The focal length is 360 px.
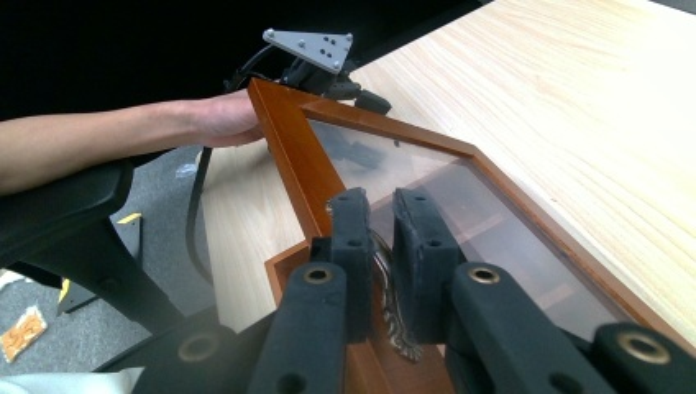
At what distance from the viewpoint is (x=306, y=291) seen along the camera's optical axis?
6.7 centimetres

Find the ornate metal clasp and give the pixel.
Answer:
[402,340]

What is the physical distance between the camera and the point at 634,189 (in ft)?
0.974

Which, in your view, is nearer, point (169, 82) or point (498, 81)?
point (498, 81)

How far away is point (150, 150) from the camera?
388 mm

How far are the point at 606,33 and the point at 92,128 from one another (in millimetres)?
585

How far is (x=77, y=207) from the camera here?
34.6 centimetres

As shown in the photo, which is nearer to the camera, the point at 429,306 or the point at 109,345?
the point at 429,306

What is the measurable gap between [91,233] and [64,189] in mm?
61

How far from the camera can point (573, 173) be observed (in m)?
0.322

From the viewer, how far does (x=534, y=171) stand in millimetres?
336

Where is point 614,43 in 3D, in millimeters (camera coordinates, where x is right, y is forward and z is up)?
(308, 405, 177)

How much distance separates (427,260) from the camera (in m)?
0.078

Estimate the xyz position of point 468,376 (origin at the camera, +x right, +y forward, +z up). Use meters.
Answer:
(0.024, 0.069, -0.035)

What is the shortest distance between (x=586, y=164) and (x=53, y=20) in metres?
0.764

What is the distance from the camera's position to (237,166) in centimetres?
47.2

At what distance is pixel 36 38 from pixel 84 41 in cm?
6.0

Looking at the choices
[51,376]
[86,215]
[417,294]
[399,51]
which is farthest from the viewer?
[399,51]
